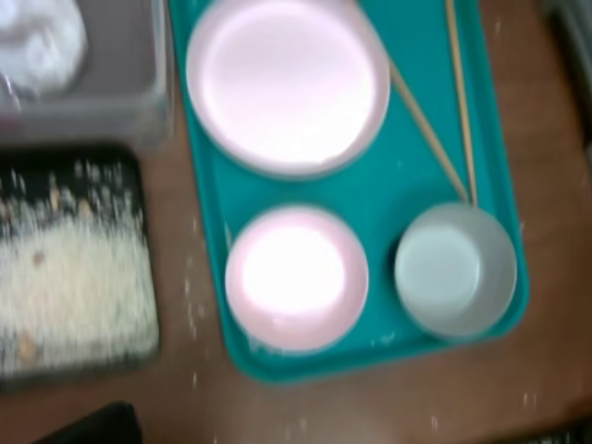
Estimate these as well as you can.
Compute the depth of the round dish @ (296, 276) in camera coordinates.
In this image, the depth of the round dish @ (296, 276) is roughly 433 mm.
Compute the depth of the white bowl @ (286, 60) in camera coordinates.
In this image, the depth of the white bowl @ (286, 60) is roughly 446 mm.
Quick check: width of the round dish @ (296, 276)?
The estimated width of the round dish @ (296, 276) is 121 mm.
